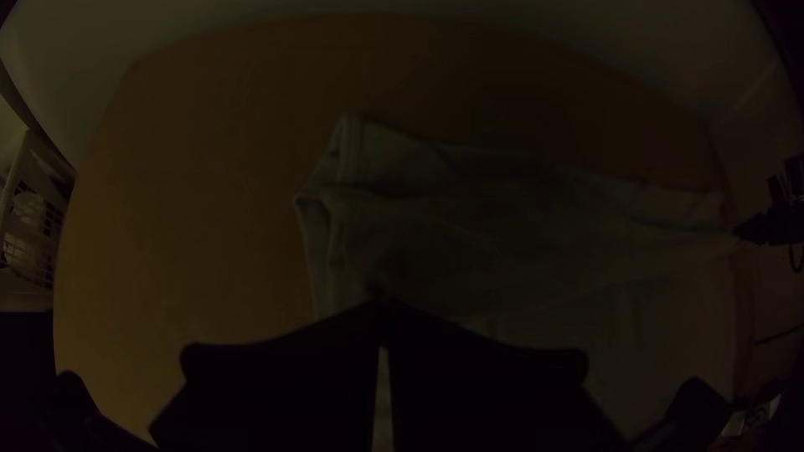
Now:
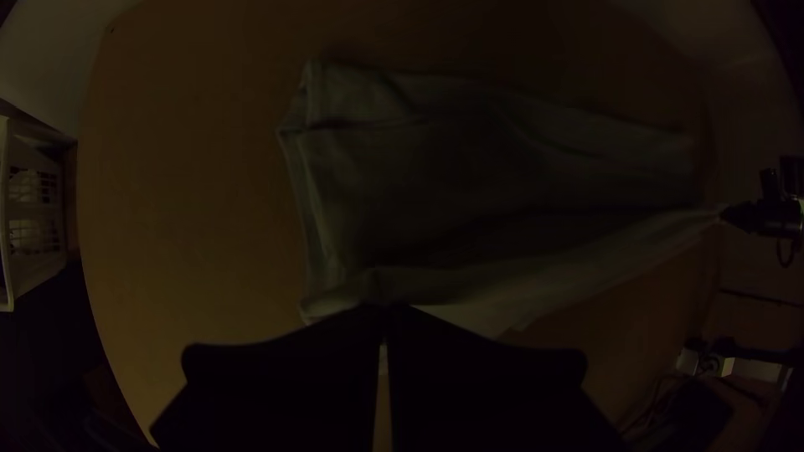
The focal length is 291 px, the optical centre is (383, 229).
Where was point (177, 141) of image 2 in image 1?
[175, 198]
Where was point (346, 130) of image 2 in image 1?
[388, 201]
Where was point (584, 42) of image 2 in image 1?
[616, 114]
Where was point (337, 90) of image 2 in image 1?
[377, 150]
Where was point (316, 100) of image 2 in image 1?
[350, 159]
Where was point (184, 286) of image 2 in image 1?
[158, 375]
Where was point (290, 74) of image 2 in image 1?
[316, 139]
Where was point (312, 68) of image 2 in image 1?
[347, 121]
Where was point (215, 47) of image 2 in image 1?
[235, 101]
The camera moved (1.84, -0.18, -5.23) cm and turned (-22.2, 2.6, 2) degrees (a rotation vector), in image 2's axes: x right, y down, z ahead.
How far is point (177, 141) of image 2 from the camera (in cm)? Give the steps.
In image 1: (175, 198)
Lens distortion: too large to triangulate
Estimated depth ~ 19.7 cm
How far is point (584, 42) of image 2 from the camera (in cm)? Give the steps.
In image 1: (616, 114)
Lens distortion: too large to triangulate
Estimated depth ~ 24.3 cm
